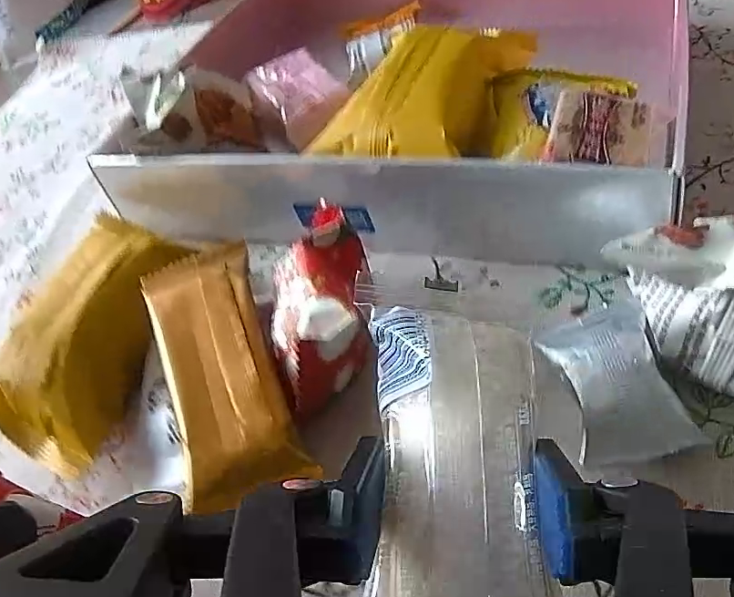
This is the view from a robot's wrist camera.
Q: In this picture, how far from the camera is point x=655, y=534?
A: The depth is 7.5 centimeters.
Q: Out of point x=594, y=66 and point x=667, y=254, which is closer in?
A: That's point x=667, y=254.
Q: how far is point x=638, y=165 from point x=667, y=254 in real life
A: Roughly 6.0 centimeters.
Q: What's the camera depth reading for point x=394, y=387?
A: It's about 14.4 centimeters away.
